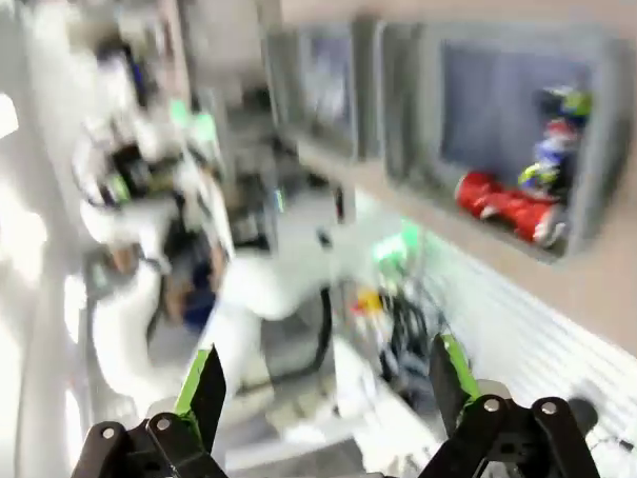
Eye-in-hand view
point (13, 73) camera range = 319.1 centimetres.
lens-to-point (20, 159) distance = 329.1 centimetres.
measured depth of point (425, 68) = 45.6 centimetres.
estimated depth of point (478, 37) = 37.1 centimetres.
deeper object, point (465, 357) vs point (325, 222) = Point (325, 222).
